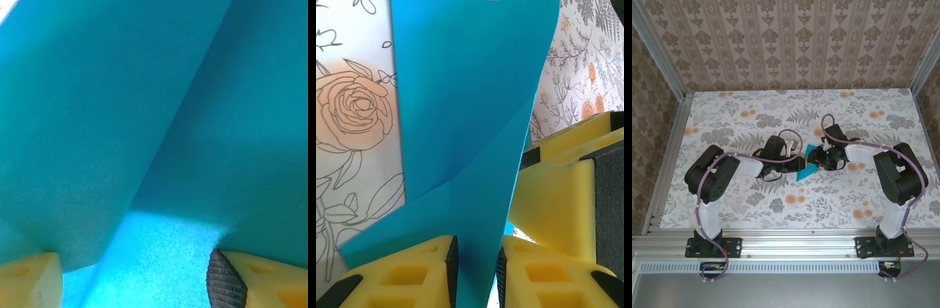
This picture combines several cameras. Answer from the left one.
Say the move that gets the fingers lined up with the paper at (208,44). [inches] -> 0.5 right, 2.2 up
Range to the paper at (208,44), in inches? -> 2.7
